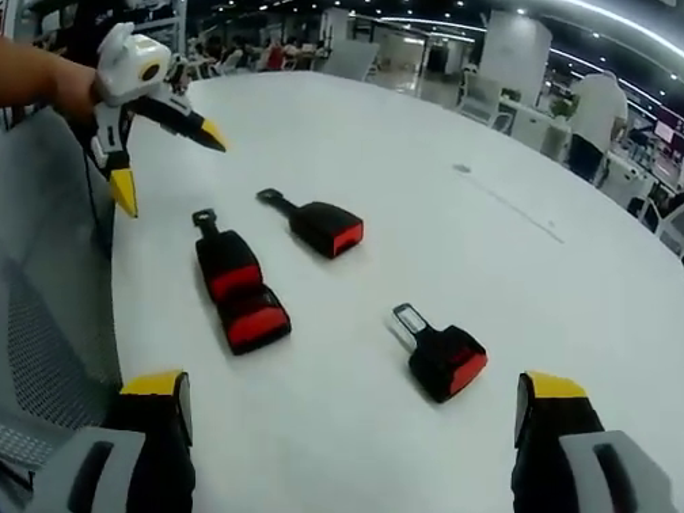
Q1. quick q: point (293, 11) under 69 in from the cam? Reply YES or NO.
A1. NO

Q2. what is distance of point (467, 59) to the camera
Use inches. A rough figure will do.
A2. about 155 in

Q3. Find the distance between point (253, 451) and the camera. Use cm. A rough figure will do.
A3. about 15 cm

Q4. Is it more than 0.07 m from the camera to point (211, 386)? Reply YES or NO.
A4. YES

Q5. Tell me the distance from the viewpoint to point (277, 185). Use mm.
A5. about 412 mm

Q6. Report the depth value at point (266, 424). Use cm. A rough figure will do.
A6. about 17 cm

